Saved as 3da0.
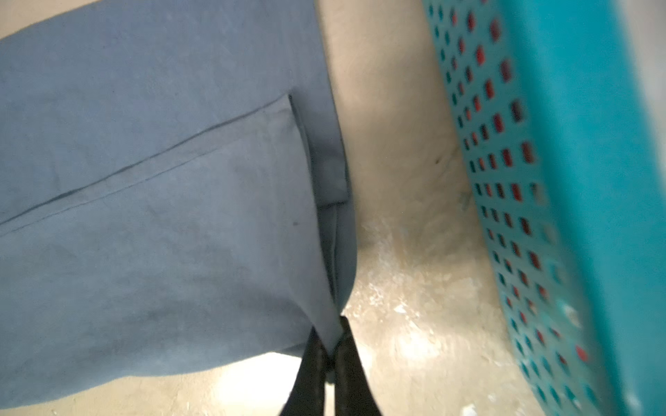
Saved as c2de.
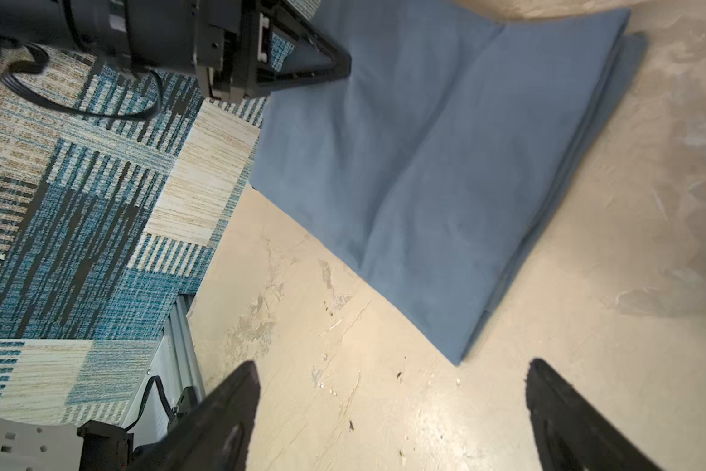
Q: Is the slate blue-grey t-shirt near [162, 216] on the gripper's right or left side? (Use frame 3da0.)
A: left
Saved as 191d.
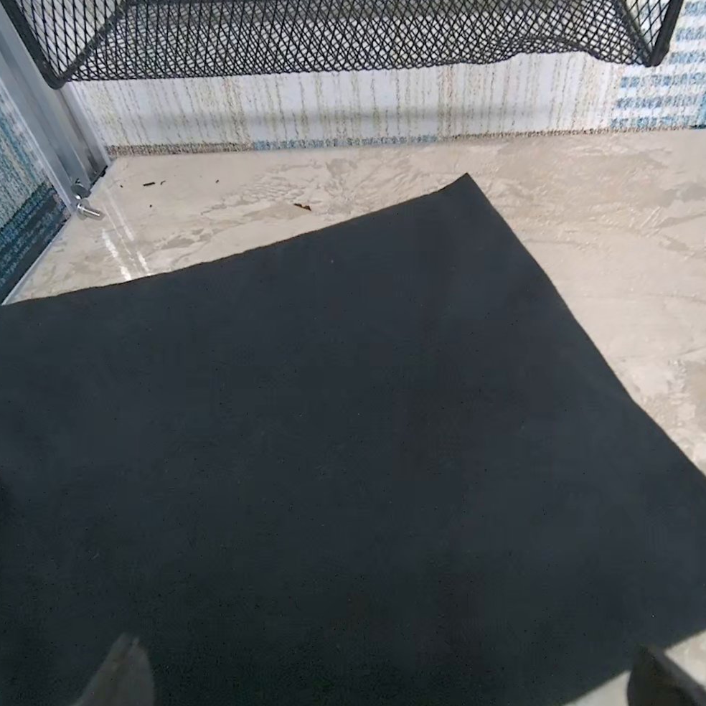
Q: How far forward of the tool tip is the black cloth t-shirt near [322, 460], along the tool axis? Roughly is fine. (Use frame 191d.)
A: approx. 9 cm
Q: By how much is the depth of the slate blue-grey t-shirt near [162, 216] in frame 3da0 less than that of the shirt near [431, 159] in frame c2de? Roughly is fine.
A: 11 cm
